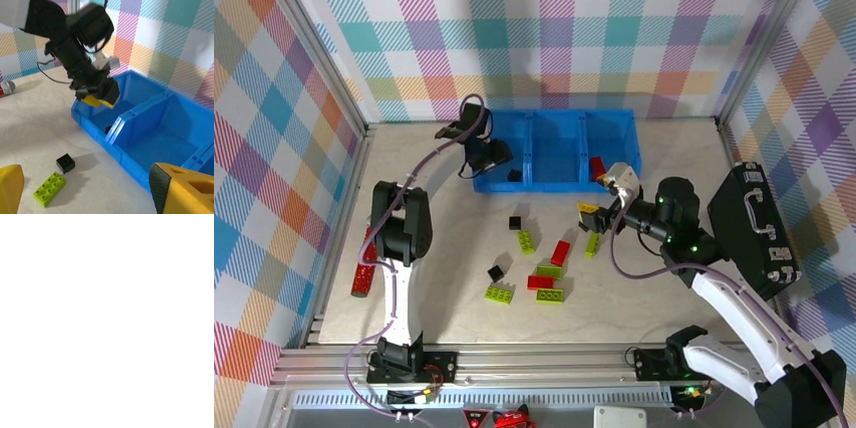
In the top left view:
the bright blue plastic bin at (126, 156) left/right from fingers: 8.9 cm to the right
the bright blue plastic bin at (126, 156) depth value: 37.6 cm
